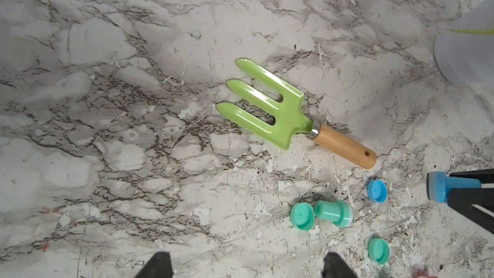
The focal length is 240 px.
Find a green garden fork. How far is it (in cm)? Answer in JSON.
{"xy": [292, 122], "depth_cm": 27.3}
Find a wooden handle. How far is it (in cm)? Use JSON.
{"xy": [331, 139], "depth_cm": 26.9}
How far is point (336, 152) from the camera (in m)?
0.275
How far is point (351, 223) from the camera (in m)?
0.289
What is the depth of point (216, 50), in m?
0.259
